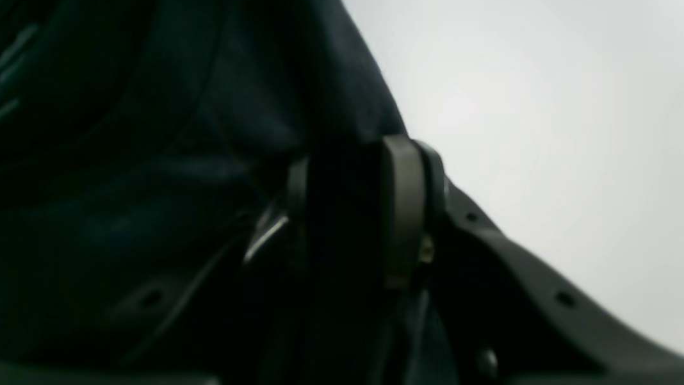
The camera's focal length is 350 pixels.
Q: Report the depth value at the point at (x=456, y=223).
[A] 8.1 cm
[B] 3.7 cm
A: [A] 8.1 cm
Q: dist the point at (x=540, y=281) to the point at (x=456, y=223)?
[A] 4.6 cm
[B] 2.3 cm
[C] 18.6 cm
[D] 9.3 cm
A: [B] 2.3 cm
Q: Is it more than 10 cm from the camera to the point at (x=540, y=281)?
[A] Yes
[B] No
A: [B] No
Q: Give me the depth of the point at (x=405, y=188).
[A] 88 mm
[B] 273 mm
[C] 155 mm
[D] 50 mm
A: [A] 88 mm
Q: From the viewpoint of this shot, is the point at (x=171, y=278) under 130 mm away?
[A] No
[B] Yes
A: [B] Yes
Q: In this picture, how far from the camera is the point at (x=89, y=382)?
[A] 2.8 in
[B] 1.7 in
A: [B] 1.7 in
